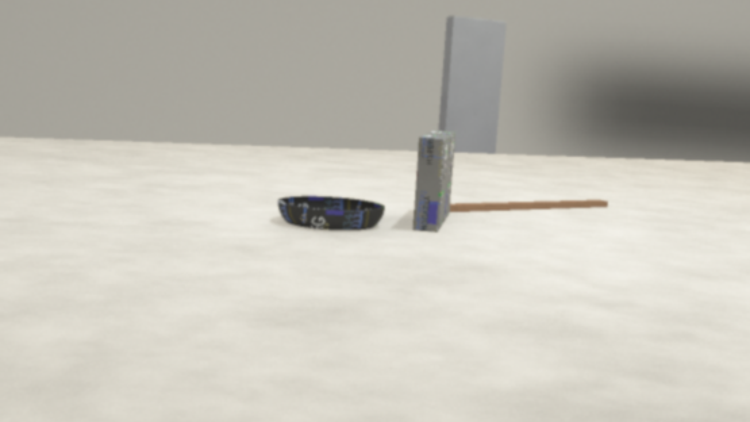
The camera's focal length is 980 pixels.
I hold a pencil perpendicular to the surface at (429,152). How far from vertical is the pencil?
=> roughly 90 deg
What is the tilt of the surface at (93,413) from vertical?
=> roughly 90 deg
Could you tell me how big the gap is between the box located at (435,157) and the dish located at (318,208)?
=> roughly 21 millimeters
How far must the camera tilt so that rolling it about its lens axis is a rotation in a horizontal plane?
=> roughly 82 deg
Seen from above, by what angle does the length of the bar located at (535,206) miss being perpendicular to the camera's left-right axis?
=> roughly 54 deg
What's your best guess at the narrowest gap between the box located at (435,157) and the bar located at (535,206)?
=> roughly 5 millimeters
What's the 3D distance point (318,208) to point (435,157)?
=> roughly 90 millimeters
